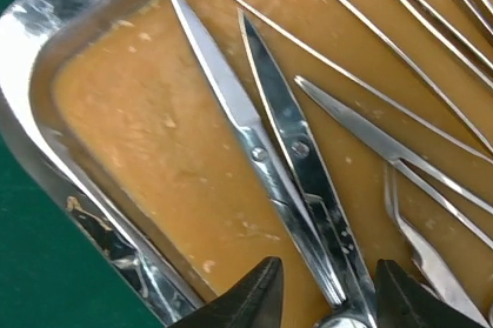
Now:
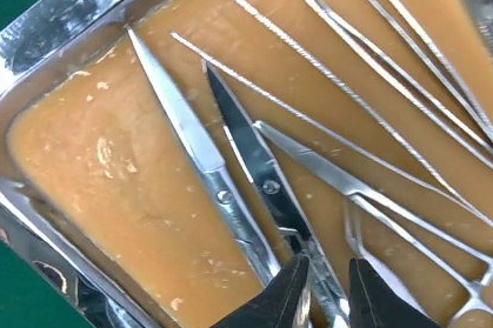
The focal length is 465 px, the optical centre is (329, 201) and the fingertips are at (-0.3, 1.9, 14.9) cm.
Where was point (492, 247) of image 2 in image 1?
out of view
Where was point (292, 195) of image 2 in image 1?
[321, 160]
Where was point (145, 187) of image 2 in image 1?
[182, 143]
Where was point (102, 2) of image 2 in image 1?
out of view
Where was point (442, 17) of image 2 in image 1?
out of view
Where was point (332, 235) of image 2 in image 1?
[370, 202]
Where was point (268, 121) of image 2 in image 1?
[309, 78]
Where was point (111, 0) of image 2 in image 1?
out of view
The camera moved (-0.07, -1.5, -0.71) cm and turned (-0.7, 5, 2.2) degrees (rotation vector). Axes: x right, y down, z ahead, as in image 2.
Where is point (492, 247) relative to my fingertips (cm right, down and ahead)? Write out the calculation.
Same point in image 1: out of view, so can't triangulate
Depth ~ 18.9 cm
Right of the camera = (x - centre x) * depth / focal length = (492 - 329) * 18.9 / 465 = 6.6 cm
Down from the camera = (y - centre y) * depth / focal length = (247 - 201) * 18.9 / 465 = 1.9 cm
From the fingertips = (right, down, depth) - fingertips = (6.6, 1.9, 18.9) - (-0.3, 1.9, 14.9) = (6.9, 0.0, 4.0) cm
Would the fingertips close on that exact spot? no
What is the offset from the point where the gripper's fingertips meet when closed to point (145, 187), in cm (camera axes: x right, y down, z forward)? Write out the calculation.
Same point in image 1: (182, 143)
Lens distortion: small
Corrected for the turn = (182, 143) rotated by (0.7, -5, -2.2) degrees = (133, 142)
Shift in y = 142 - 187 = -45 px
Pixels from centre = 142 - 201 = -59 px
Depth = (focal length * move down - pixels from centre * move ahead) / shift = (465 * (-1.5) - (-59) * (-0.71)) / (-45) = (-697.5 - 41.89) / (-45) = -739.39 / (-45) = 16.4 cm
Right of the camera = (x - centre x) * depth / focal length = (145 - 329) * 16.4 / 465 = -6.5 cm
Down from the camera = (y - centre y) * depth / focal length = (187 - 201) * 16.4 / 465 = -0.5 cm
From the fingertips = (right, down, depth) - fingertips = (-6.5, -0.5, 16.4) - (-0.3, 1.9, 14.9) = (-6.2, -2.4, 1.5) cm
Would the fingertips close on that exact spot? no
